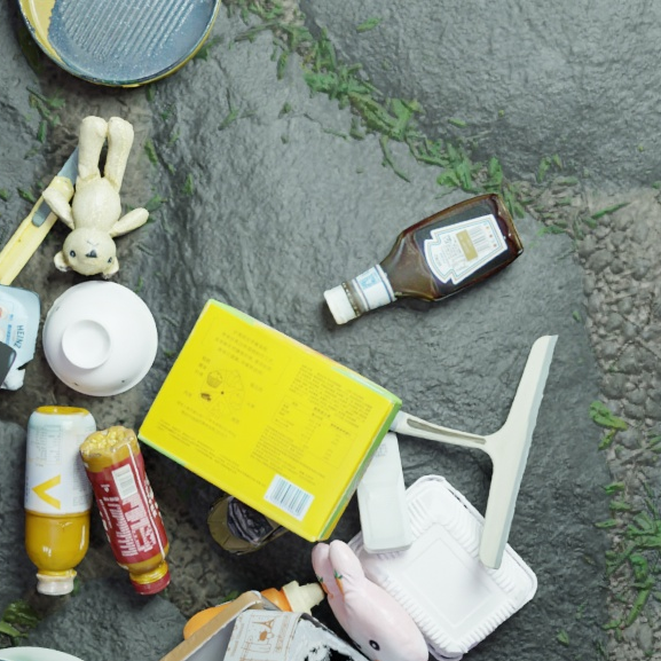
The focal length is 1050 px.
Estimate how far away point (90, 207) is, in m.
0.992
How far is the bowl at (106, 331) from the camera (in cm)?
104.6
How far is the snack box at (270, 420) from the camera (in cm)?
102.0
